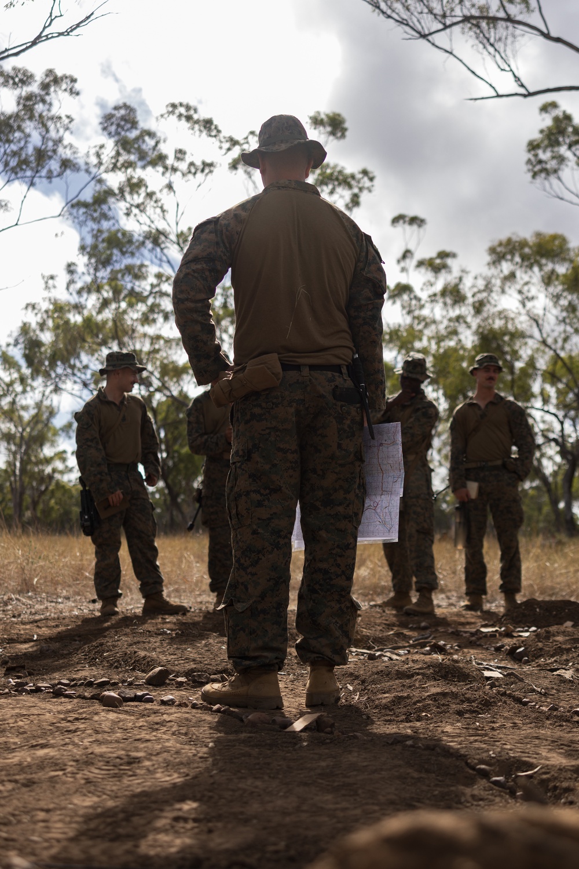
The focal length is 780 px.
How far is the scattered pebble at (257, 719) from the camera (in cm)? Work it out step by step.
Edge pixels: (243, 721), (271, 717)
Actual size: about 10.0 cm
Apparent size = sqrt((271 - 243)^2 + (721 - 717)^2) = 28 px
Distance = focal length * actual size / apparent size = 780 * 10.0 / 28 = 278.6 cm
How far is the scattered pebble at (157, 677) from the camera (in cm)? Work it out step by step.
Edge pixels: (145, 676), (168, 676)
Actual size: about 10.6 cm
Apparent size = 168 - 145 = 23 px
Distance = focal length * actual size / apparent size = 780 * 10.6 / 23 = 359.5 cm
